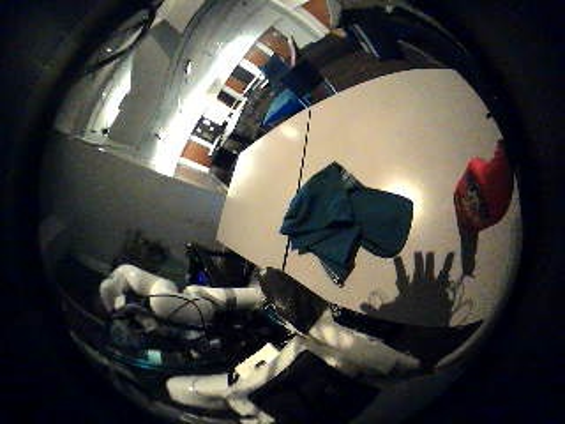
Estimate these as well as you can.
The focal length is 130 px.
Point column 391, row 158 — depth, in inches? 10.9 inches
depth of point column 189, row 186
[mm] 1687 millimetres
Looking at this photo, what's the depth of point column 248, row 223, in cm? 70.9 centimetres
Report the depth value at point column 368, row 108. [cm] 35.2 centimetres
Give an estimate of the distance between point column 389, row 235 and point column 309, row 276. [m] 0.242 metres
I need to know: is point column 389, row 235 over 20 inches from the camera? Nope
